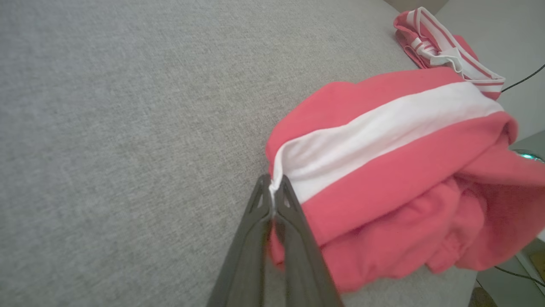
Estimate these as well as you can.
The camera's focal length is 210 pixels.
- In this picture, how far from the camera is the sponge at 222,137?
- There isn't a sponge in this view.
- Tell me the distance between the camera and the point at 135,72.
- Roughly 11.3 cm.
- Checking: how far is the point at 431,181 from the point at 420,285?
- About 9.6 cm apart.
